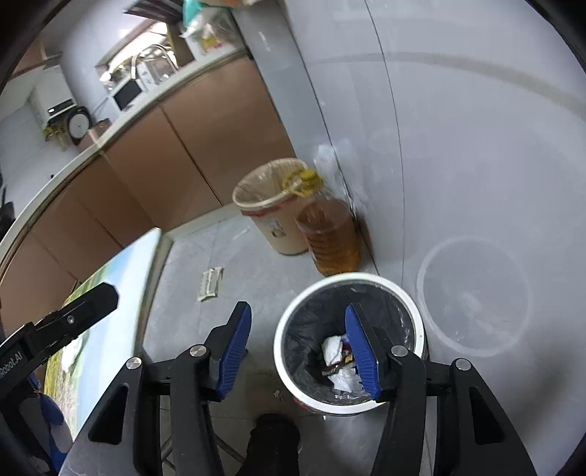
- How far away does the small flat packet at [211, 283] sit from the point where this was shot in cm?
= 89.9
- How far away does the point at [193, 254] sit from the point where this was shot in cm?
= 109.3
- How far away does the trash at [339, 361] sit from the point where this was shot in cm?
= 41.2
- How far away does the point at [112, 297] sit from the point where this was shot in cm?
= 10.2
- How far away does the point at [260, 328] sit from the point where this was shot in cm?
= 68.6
